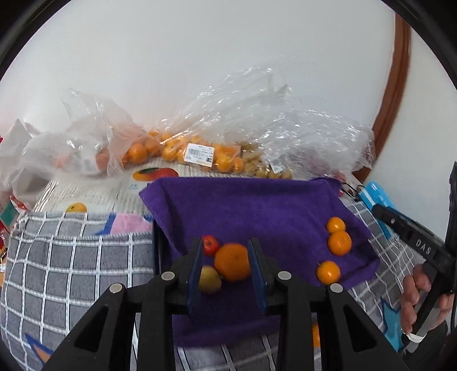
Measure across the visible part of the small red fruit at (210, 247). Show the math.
Real size ≈ 2.4 cm
Opposite edges: (209, 235), (212, 256)
Apparent size = √((212 - 209)² + (256 - 235)²) = 21 px
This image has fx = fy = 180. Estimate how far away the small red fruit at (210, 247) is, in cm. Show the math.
Distance from the camera = focal length · real size / apparent size = 180 · 2.4 / 21 = 20.6 cm
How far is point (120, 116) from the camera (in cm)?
21.9
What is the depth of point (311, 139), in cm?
31.7
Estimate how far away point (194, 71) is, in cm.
29.4
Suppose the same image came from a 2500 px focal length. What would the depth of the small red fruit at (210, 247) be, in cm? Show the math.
Distance from the camera = focal length · real size / apparent size = 2500 · 2.4 / 21 = 285.7 cm
